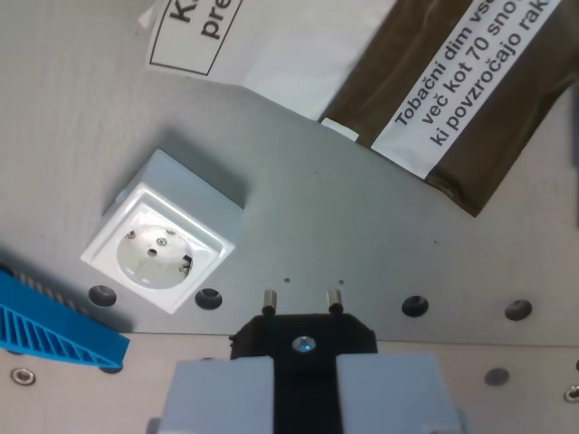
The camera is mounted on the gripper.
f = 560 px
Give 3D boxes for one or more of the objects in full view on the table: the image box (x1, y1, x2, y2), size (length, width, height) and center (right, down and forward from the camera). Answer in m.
1. white power socket: [81, 150, 242, 313]; [0.062, 0.059, 0.051]; [-0.070, 0.006, 0.315] m

